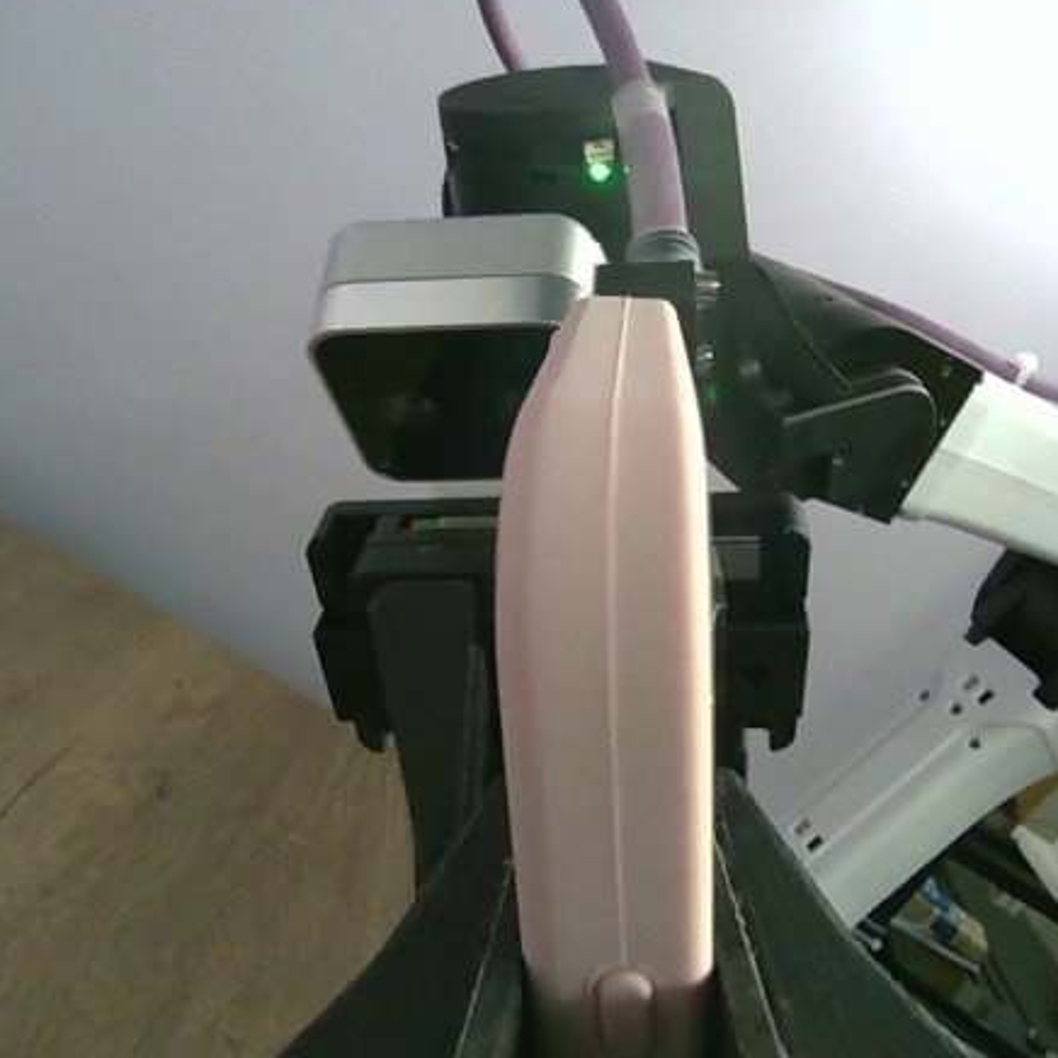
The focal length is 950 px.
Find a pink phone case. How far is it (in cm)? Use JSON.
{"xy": [603, 525], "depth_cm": 6.0}
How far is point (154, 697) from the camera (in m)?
0.599
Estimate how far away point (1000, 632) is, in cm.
45.3
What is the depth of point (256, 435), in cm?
71.2
